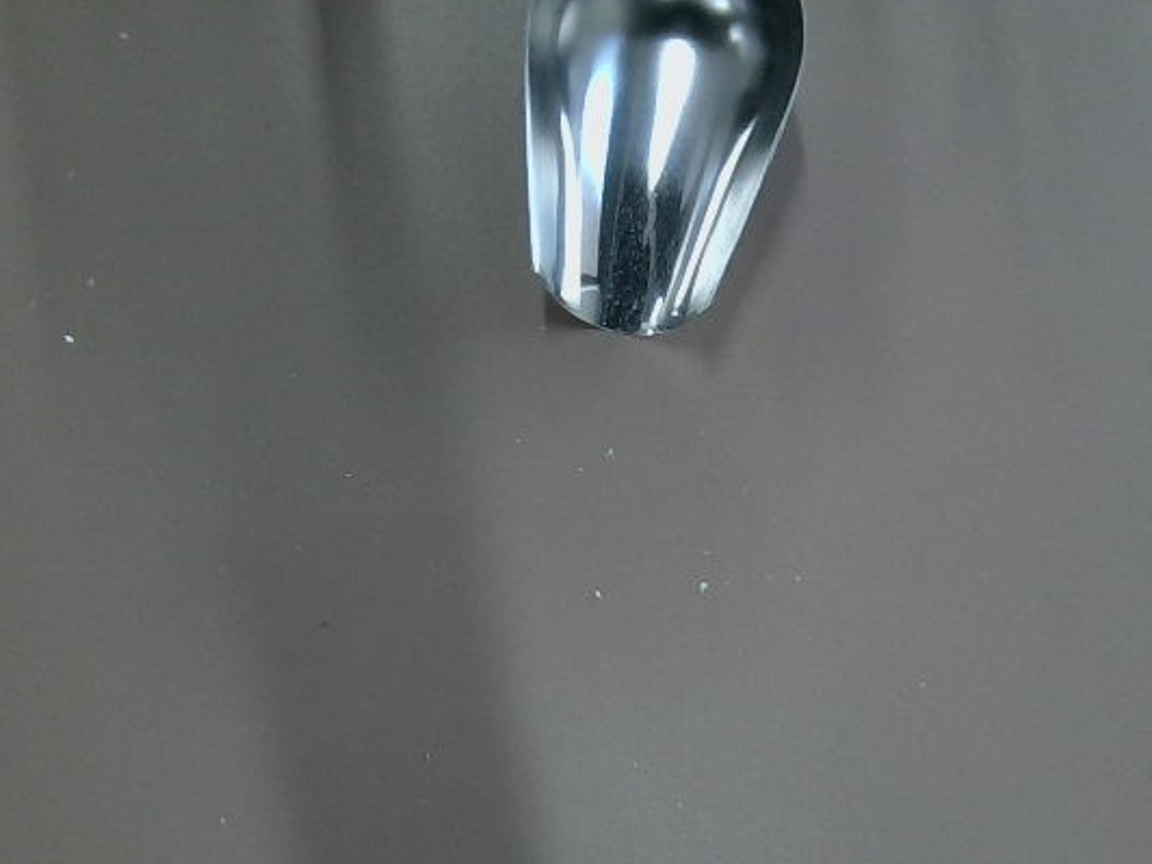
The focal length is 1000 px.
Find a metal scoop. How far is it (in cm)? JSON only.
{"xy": [659, 94], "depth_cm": 35.5}
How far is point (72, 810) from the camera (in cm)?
38.7
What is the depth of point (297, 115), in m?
0.384
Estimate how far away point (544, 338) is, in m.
0.385
